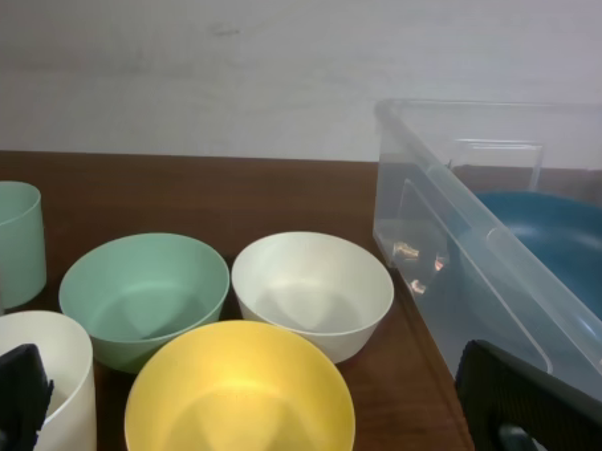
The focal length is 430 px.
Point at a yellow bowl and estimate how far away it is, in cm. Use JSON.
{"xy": [239, 390], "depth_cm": 28.3}
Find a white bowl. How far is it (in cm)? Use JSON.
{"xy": [313, 285], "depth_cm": 37.9}
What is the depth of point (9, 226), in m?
0.309
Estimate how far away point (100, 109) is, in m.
0.591
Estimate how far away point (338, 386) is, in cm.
24.2
